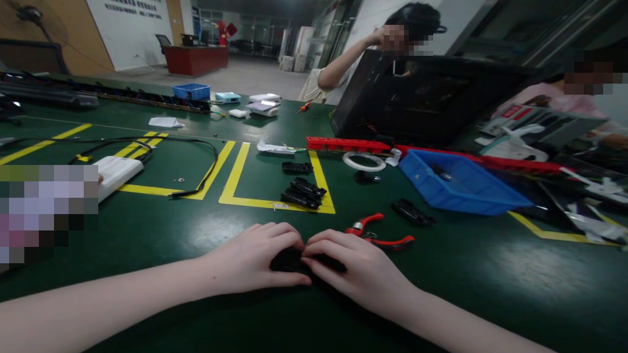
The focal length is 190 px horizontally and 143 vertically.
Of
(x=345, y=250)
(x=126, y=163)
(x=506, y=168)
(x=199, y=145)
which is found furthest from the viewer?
(x=506, y=168)

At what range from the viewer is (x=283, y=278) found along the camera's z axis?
0.209m

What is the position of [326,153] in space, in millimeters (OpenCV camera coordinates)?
(28, -81, 554)

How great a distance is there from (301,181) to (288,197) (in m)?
0.060

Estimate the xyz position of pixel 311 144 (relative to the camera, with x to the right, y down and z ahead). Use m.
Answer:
(-0.010, -0.108, 0.510)

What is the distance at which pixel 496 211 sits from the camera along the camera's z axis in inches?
17.64

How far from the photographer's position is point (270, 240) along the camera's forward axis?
210 mm

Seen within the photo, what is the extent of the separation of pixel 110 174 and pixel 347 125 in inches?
24.50

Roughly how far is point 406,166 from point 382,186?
0.386 feet

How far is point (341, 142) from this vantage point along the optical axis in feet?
1.724

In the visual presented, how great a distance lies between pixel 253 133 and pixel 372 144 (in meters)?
0.330

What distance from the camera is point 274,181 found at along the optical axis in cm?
38.1

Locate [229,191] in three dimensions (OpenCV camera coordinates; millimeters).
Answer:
(-152, 36, 327)

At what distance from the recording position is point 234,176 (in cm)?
36.7

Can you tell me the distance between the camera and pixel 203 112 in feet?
2.063

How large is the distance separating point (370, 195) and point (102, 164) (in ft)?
1.662

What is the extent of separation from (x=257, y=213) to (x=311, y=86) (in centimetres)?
136.7

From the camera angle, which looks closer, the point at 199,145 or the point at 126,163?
the point at 126,163

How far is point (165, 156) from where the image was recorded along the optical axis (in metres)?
0.361

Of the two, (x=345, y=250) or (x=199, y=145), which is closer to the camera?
(x=345, y=250)

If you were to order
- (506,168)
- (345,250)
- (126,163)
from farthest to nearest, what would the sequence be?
1. (506,168)
2. (126,163)
3. (345,250)

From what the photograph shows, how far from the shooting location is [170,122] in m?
0.485
